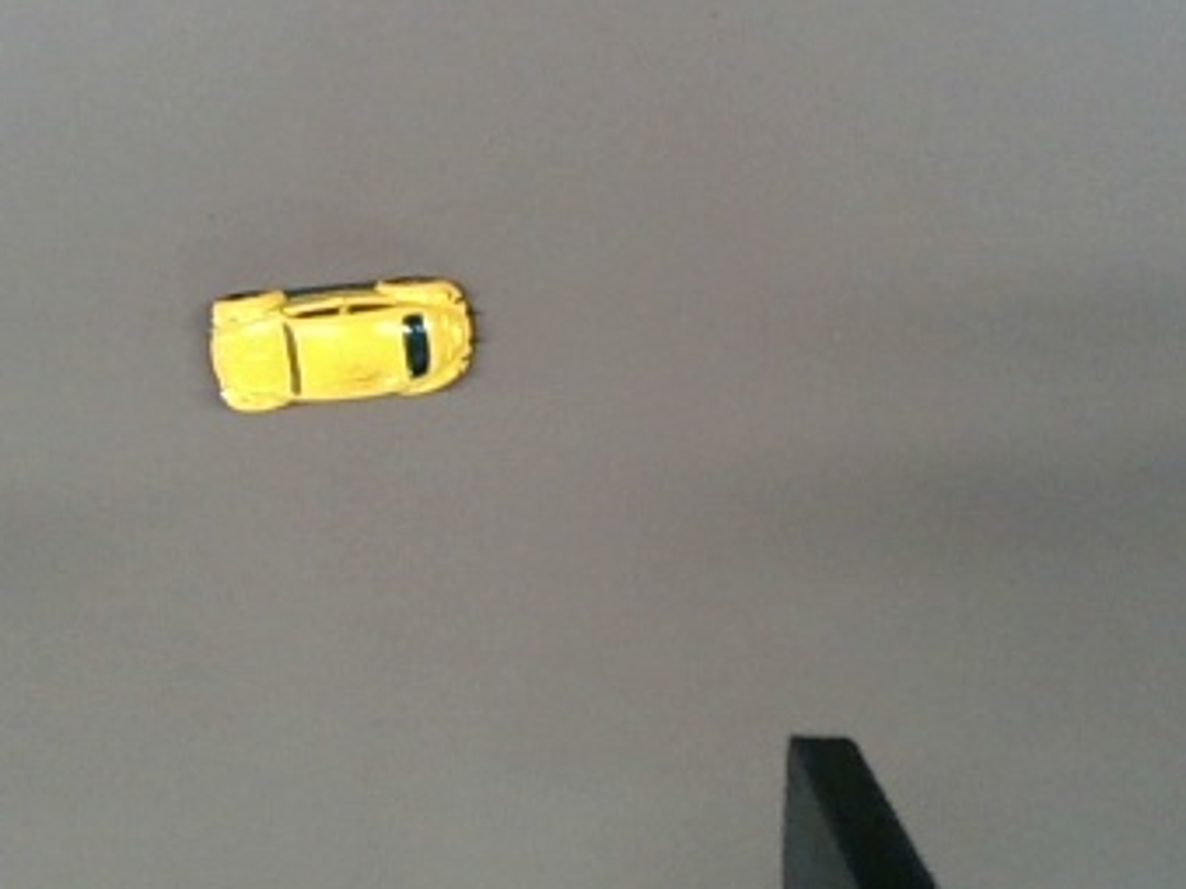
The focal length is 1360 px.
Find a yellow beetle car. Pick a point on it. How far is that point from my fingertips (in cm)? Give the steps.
Where the fingertips would meet: pixel (398, 764), depth ≈ 16.4 cm
Yellow beetle car: pixel (344, 337), depth ≈ 53.1 cm
Forward = object depth − fingertip depth = 53.1 − 16.4 = 36.7 cm
Right of the fingertips ≈ -4.5 cm
Down from the fingertips ≈ -3.4 cm
Straight-line distance = √(forward² + right² + down²) = √(36.7² + (-4.5)² + (-3.4)²) = 37.1 cm
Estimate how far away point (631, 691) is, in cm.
58.9
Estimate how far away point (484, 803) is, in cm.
60.2
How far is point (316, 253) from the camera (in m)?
0.56
